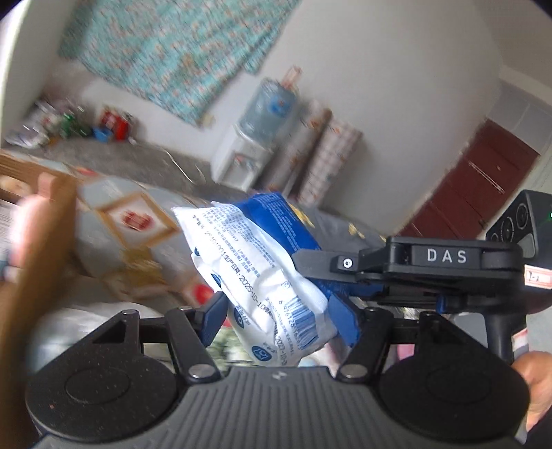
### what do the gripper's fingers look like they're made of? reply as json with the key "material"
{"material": "black plastic"}

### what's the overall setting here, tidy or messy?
a cluttered, messy indoor area

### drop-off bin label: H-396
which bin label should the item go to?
H-396

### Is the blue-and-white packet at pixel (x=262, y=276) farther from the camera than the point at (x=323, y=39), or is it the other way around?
point at (x=323, y=39)

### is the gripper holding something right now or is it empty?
holding something

